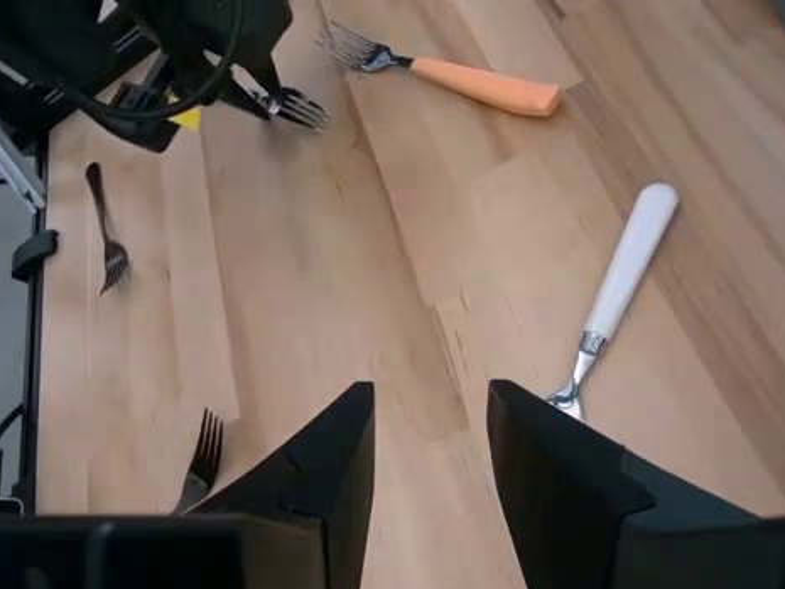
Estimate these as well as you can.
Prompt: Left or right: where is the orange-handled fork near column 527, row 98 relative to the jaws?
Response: right

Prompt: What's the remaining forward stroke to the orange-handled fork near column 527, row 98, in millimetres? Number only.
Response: 244

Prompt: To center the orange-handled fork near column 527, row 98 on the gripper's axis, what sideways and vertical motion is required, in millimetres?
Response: 72 right, 56 up

